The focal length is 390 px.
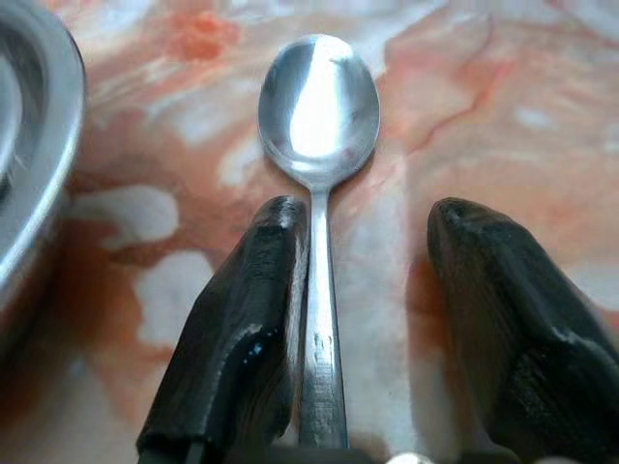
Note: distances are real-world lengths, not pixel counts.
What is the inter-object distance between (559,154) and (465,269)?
78mm

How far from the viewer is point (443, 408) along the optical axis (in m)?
0.083

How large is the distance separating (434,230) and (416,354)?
0.098 feet

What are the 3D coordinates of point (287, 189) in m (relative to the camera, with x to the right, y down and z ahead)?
(-0.007, -0.013, 0.123)

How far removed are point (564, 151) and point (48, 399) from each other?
0.159 metres

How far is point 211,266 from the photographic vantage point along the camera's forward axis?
0.106m

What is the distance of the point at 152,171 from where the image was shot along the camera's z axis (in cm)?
12.7

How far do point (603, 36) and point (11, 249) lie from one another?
0.717 feet

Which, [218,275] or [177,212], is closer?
[218,275]

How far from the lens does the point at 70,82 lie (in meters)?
0.087

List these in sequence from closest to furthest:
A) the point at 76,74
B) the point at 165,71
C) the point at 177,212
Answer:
1. the point at 76,74
2. the point at 177,212
3. the point at 165,71

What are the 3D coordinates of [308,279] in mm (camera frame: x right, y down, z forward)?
(-1, 12, 96)

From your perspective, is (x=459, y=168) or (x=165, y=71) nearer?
(x=459, y=168)

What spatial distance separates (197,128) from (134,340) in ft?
0.249

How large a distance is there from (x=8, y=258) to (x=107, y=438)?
0.046 meters

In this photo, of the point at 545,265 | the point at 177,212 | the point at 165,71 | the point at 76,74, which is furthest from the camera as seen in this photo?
the point at 165,71

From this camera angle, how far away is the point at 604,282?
0.098 metres

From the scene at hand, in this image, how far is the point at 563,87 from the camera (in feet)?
0.480

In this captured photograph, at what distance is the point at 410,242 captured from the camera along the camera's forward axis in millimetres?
107

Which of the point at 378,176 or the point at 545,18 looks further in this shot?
the point at 545,18

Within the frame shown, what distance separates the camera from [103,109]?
147 mm

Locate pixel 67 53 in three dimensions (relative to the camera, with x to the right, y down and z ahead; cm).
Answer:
(-5.9, -4.3, 9.4)

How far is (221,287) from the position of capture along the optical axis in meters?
0.063
